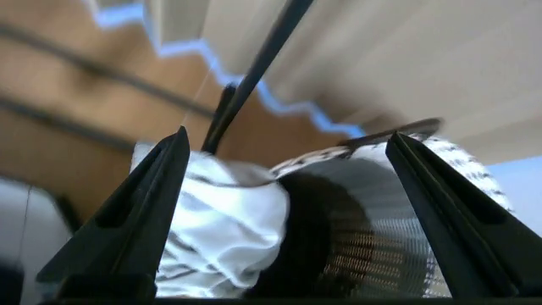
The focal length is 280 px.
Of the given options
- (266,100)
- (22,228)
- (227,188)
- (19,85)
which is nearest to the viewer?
(227,188)

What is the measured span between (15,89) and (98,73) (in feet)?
0.543

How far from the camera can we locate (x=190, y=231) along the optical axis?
249mm

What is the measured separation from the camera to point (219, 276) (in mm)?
256

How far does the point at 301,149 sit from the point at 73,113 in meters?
0.601

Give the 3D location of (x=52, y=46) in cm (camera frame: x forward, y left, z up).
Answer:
(63.1, 50.7, 25.1)

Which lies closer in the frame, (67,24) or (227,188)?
(227,188)

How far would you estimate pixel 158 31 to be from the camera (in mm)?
723

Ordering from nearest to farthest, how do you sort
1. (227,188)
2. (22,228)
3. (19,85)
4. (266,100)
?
(227,188) < (22,228) < (19,85) < (266,100)

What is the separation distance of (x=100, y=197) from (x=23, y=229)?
0.793 feet

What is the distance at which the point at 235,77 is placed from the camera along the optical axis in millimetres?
792

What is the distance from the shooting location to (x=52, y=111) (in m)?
0.611

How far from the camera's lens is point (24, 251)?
1.246 feet

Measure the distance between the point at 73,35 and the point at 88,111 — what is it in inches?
7.57

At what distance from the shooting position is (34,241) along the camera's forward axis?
0.383 meters

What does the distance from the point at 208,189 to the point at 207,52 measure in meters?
0.620

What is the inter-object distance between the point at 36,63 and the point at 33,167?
9.39 inches

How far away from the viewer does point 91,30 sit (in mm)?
667

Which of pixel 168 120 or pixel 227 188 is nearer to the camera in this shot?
pixel 227 188

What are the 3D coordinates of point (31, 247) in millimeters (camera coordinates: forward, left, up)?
(382, 335, -132)

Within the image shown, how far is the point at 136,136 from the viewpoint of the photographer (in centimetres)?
67.1

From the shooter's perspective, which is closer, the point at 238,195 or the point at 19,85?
the point at 238,195

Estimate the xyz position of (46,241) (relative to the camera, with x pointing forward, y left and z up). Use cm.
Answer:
(38.9, 32.1, -12.5)
